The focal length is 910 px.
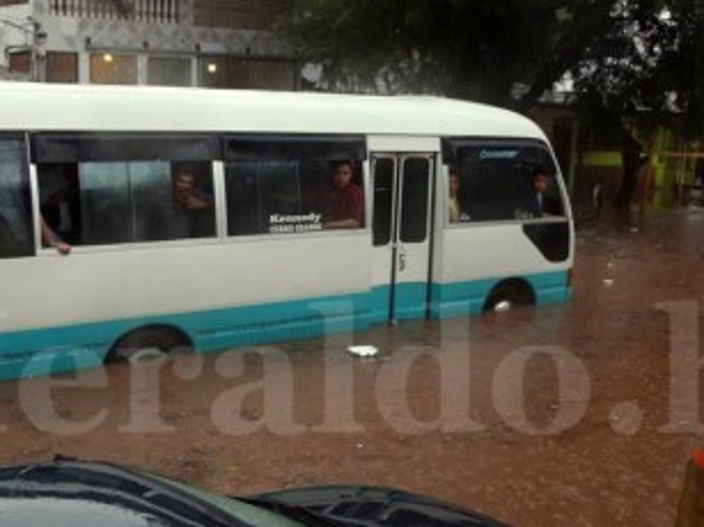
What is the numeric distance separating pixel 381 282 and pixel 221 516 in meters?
7.05

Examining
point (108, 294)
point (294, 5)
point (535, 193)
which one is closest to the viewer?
point (108, 294)

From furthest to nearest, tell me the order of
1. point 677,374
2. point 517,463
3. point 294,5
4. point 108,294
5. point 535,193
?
point 294,5, point 535,193, point 677,374, point 108,294, point 517,463

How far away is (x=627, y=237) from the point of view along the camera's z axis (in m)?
19.9

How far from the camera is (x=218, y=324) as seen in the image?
26.4ft

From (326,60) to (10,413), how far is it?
16.3 metres

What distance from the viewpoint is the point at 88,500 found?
2253 millimetres

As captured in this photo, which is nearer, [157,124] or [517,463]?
[517,463]

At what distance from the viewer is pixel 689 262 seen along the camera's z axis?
1631cm

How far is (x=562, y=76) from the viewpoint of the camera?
21.3 meters

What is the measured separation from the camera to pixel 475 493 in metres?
5.66

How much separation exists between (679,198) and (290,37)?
13812 mm

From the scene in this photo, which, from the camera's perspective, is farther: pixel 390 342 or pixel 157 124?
pixel 390 342

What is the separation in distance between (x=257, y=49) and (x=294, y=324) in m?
15.6

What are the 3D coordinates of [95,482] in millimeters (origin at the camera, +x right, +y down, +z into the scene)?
(-724, 617, 2474)

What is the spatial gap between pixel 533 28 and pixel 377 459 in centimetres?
1506

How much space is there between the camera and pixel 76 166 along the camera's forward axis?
707 cm

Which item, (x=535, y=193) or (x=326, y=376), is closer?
(x=326, y=376)

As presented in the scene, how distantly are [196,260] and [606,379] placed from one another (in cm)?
384

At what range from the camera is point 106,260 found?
7.25 metres

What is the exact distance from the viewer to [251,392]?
7.38m

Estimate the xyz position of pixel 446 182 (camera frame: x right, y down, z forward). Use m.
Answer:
(0.96, -0.84, 9.60)

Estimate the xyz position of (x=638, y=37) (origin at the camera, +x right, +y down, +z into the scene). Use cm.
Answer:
(618, -487, 2060)
